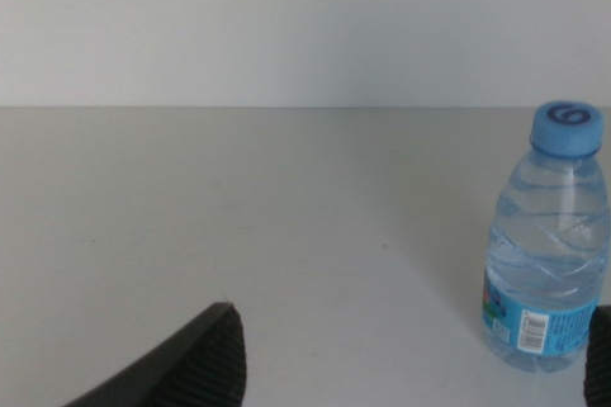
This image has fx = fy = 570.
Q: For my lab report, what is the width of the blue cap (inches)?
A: 1 inch
